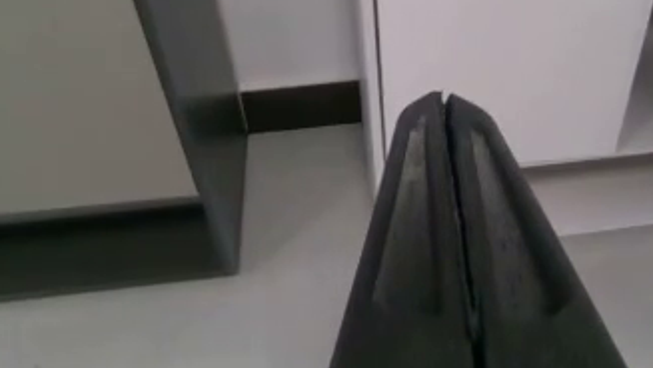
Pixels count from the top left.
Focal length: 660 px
Of the spot at pixel [586, 61] and the spot at pixel [140, 203], the one with the larger depth is the spot at pixel [140, 203].
Of the spot at pixel [404, 1] and the spot at pixel [614, 133], the one with the larger depth is the spot at pixel [614, 133].
Of the spot at pixel [634, 209] and the spot at pixel [252, 117], the one with the larger depth is the spot at pixel [252, 117].
The scene depth at the spot at pixel [162, 273] is 72.7 cm.
A string stretched from the spot at pixel [586, 61] to the spot at pixel [162, 273] would measure 48.5 cm.
